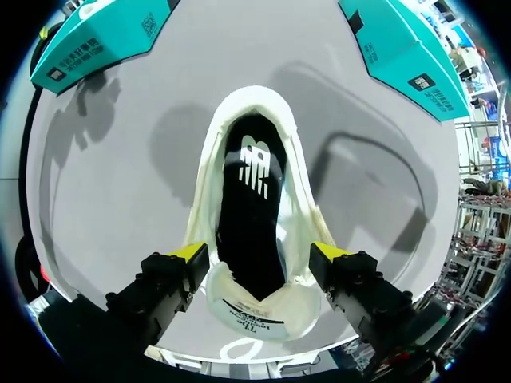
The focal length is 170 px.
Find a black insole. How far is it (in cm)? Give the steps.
Position in the image: (251, 192)
Edge pixels: (221, 207), (279, 207)
Size in the image = 279 - 221 = 58 px
Physical size ≈ 5.5 cm
Depth = focal length · physical size / size in the image = 170 · 5.5 / 58 = 16.1 cm
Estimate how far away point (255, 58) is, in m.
0.199
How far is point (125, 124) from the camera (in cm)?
18.1
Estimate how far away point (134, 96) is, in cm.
18.0
